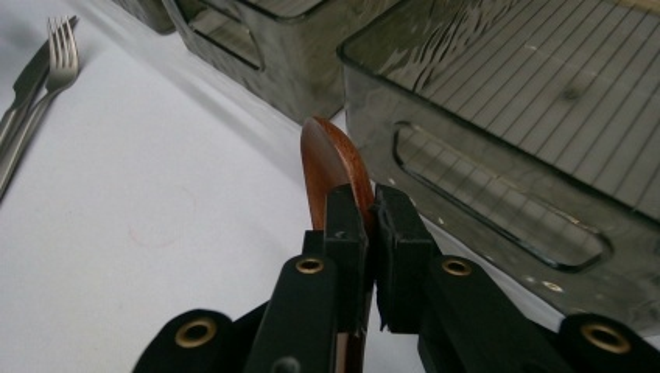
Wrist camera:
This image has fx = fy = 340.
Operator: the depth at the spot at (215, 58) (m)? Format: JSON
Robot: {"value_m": 0.240}
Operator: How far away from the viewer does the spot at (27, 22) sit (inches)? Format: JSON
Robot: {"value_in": 12.7}
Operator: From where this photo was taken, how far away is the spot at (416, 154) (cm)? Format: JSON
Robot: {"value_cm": 19.9}
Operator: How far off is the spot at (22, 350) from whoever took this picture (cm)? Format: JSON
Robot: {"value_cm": 16.1}
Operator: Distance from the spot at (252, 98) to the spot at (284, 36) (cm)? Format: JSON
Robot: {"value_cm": 8.1}
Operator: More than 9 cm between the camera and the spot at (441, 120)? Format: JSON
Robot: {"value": true}
